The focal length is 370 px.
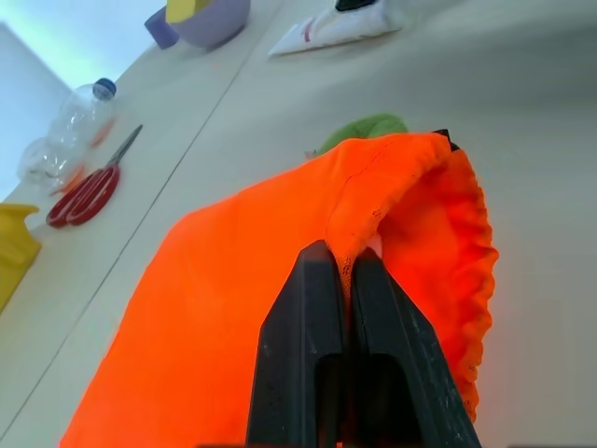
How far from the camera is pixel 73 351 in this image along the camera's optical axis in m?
0.246

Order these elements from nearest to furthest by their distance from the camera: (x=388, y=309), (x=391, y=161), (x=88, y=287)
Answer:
(x=388, y=309) → (x=391, y=161) → (x=88, y=287)

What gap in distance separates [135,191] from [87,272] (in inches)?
3.60

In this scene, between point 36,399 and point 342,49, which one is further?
point 342,49

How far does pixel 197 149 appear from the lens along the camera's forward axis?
35.0 centimetres

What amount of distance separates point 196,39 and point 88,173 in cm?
24.2

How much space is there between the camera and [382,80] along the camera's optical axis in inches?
10.55

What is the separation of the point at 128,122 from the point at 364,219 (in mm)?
516

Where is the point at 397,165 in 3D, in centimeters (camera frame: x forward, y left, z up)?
(9.6, -2.6, 1.6)

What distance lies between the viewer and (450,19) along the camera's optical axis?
0.280 meters

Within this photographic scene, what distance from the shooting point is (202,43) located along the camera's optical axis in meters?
0.528

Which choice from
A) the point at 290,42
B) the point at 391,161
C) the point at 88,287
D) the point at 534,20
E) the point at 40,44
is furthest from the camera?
the point at 40,44

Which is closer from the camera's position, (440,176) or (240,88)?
(440,176)

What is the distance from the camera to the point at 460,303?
109 millimetres

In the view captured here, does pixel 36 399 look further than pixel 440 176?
Yes

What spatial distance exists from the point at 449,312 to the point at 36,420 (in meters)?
0.246

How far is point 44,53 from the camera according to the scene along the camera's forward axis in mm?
774

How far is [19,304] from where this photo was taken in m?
0.327

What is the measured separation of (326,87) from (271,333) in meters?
0.274

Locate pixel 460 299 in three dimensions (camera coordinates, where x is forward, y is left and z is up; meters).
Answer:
(0.110, -0.049, -0.021)

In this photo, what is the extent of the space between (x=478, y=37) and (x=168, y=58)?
0.548 m

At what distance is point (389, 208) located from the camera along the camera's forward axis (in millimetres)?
85

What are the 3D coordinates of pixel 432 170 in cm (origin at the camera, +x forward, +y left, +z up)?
(10.7, -3.9, 1.7)
